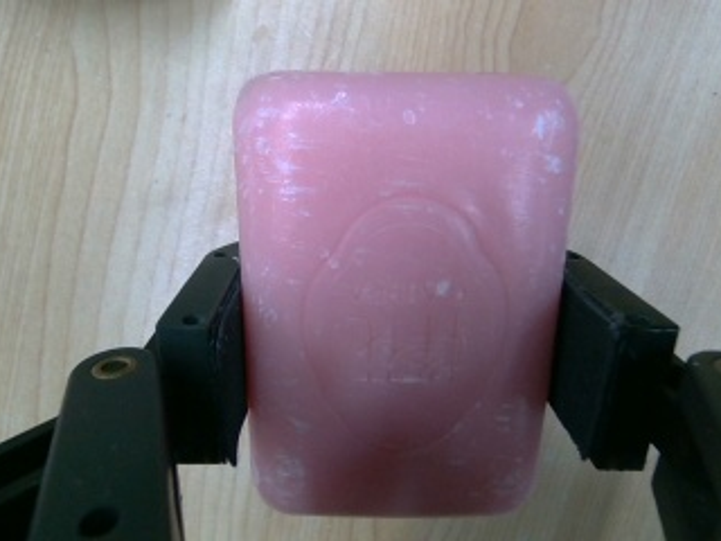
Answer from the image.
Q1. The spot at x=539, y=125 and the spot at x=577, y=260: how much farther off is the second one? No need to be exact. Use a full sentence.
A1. Measured from the camera, the spot at x=577, y=260 sits behind the spot at x=539, y=125 by 2 centimeters.

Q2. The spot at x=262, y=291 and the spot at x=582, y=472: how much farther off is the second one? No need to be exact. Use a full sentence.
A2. Measured from the camera, the spot at x=582, y=472 sits behind the spot at x=262, y=291 by 7 centimeters.

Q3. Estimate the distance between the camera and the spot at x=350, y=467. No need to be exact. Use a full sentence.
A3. The camera sees the spot at x=350, y=467 at a depth of 9 centimeters.

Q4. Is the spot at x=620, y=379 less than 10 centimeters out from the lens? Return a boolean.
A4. True

